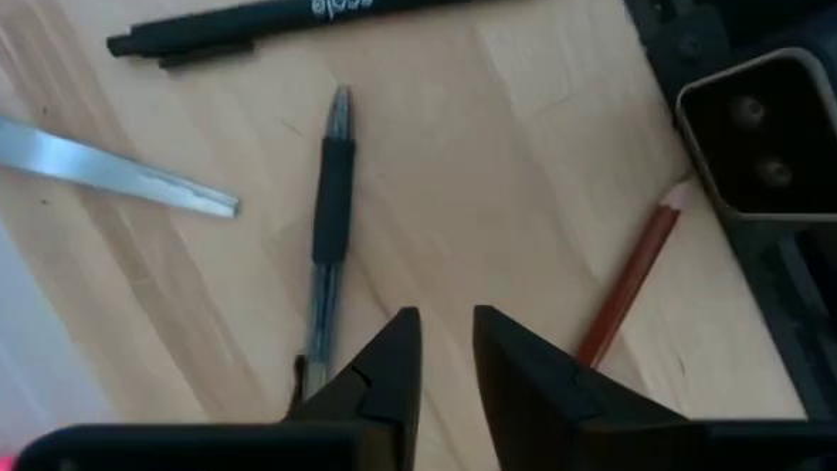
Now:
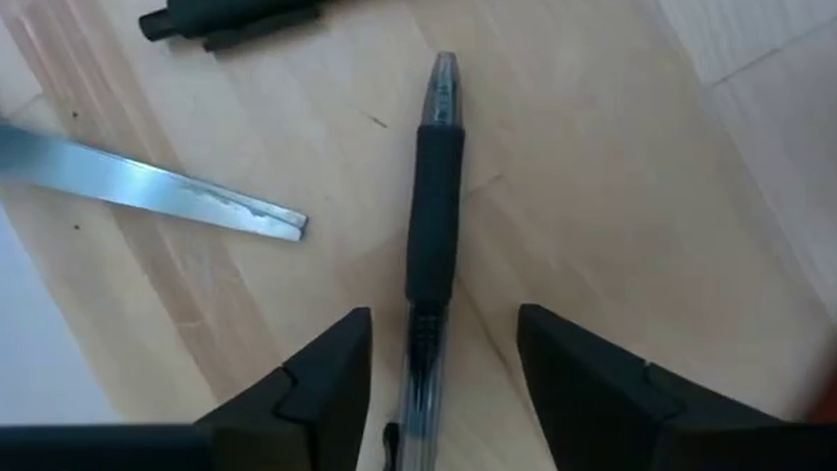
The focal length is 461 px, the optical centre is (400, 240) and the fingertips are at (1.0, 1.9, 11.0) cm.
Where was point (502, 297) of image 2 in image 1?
[381, 261]
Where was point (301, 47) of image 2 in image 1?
[236, 71]
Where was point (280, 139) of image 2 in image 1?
[217, 140]
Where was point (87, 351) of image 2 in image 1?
[52, 301]
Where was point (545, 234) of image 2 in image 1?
[411, 216]
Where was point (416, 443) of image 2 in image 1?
[317, 365]
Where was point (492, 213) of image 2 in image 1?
[376, 199]
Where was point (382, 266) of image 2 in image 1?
[294, 237]
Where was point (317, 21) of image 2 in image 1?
[249, 54]
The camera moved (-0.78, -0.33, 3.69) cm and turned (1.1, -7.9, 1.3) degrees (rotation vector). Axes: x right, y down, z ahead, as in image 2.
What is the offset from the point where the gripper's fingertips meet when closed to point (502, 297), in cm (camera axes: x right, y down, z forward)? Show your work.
Match in image 1: (381, 261)
Lens distortion: small
With the camera's turn undone = (381, 261) rotated by (-1.1, 7.9, -1.3) degrees = (445, 270)
Parallax in x = 445 − 502 = -57 px
Pixels from centre = 445 − 400 = 45 px
Depth = (focal length × move right − pixels from centre × move ahead) / parallax = (461 × (-0.78) − 45 × 3.69) / (-57) = (-359.58 − 166.05) / (-57) = -525.63 / (-57) = 9.2 cm
Right of the camera = (x − centre x) × depth / focal length = (502 − 400) × 9.2 / 461 = 2.0 cm
Down from the camera = (y − centre y) × depth / focal length = (297 − 240) × 9.2 / 461 = 1.1 cm
Offset = (right, down, depth) − fingertips = (2.0, 1.1, 9.2) − (1.0, 1.9, 11.0) = (1.0, -0.8, -1.8) cm
Between the fingers? maybe
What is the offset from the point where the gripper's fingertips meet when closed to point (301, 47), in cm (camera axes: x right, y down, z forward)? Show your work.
Match in image 1: (236, 71)
Lens distortion: small
With the camera's turn undone = (236, 71) rotated by (-1.1, 7.9, -1.3) degrees = (302, 90)
Parallax in y = 90 − 47 = 43 px
Pixels from centre = 90 − 240 = -150 px
Depth = (focal length × move down − pixels from centre × move ahead) / parallax = (461 × (-0.33) − (-150) × 3.69) / 43 = (-152.13 − (-553.5)) / 43 = 401.37 / 43 = 9.3 cm
Right of the camera = (x − centre x) × depth / focal length = (301 − 400) × 9.3 / 461 = -2.0 cm
Down from the camera = (y − centre y) × depth / focal length = (47 − 240) × 9.3 / 461 = -3.9 cm
Offset = (right, down, depth) − fingertips = (-2.0, -3.9, 9.3) − (1.0, 1.9, 11.0) = (-3.0, -5.8, -1.7) cm
Between the fingers? no
